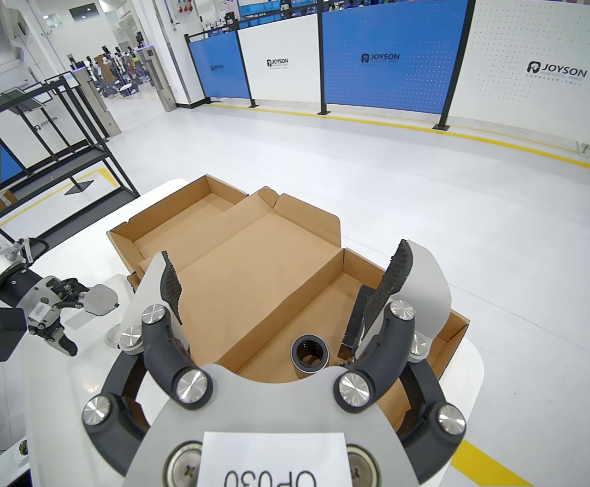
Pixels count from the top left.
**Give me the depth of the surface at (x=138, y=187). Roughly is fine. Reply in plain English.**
The surface at (x=138, y=187) appears at a camera distance of 2.4 m.

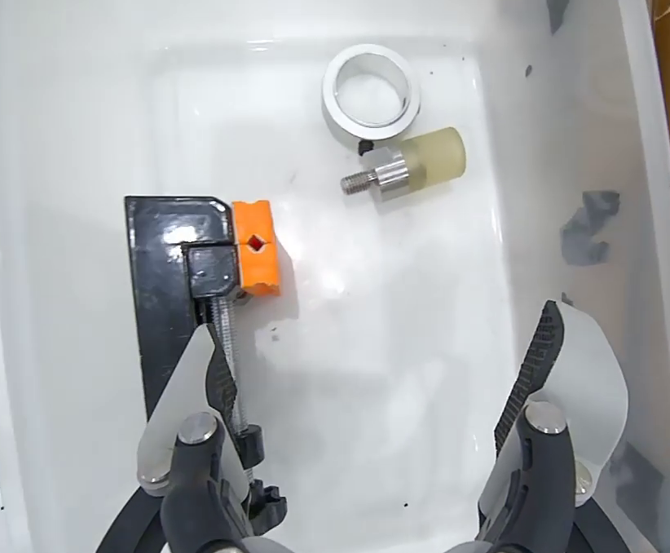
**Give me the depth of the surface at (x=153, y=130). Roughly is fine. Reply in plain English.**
The surface at (x=153, y=130) appears at a camera distance of 0.2 m.

